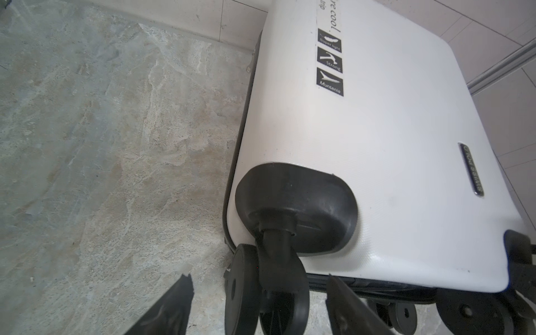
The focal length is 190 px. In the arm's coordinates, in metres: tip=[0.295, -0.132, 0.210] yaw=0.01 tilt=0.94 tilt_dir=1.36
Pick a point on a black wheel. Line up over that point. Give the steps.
Black wheel: pixel (243, 286)
Where the gripper would land: (257, 286)
Offset right in the picture ~ -0.007 m
Offset up in the picture ~ 0.000 m
Picture right, in the arm's axes = (cos(yaw), sin(yaw)) = (cos(0.01), sin(0.01)) = (1.000, 0.010)
Picture up, in the arm's axes = (-sin(yaw), cos(yaw)) = (-0.010, 1.000)
Move = offset right * picture right + offset up * picture up = -0.007 * (1.000, 0.010) + 0.000 * (-0.010, 1.000) = (-0.007, 0.000) m
Goal = tip + move = (0.295, -0.132) + (-0.007, 0.000) = (0.288, -0.132) m
Distance to move = sqrt((-0.007)**2 + 0.000**2) = 0.007 m
Lined up to begin with (within 0.02 m)? 0.007 < 0.02, so yes
